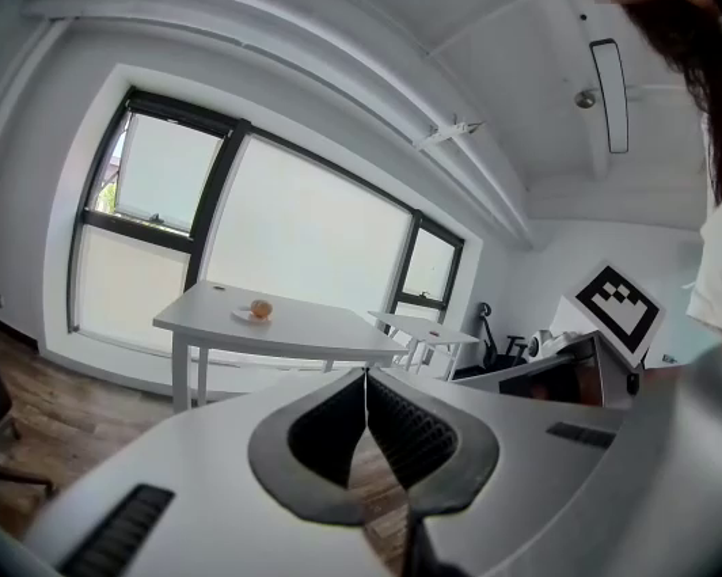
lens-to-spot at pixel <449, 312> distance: 2.4 metres
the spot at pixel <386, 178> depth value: 1.4 metres
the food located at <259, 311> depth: 0.7 metres
